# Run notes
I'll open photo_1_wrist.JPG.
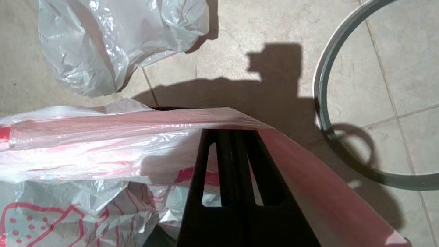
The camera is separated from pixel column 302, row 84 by 14.3 inches.
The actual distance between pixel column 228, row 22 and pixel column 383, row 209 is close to 12.9 inches.
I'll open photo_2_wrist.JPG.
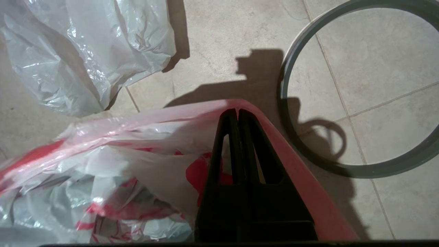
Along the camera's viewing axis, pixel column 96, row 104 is 13.4 inches out.
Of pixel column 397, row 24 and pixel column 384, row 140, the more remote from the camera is pixel column 384, row 140.
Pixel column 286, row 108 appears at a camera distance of 12.6 inches.
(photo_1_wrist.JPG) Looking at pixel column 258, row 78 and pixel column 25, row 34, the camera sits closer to pixel column 258, row 78.
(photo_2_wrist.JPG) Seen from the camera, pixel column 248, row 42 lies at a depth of 11.5 inches.
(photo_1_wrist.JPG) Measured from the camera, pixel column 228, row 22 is 14.2 inches away.
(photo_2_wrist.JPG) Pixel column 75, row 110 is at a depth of 12.4 inches.
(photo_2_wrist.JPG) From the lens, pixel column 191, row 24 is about 11.9 inches away.
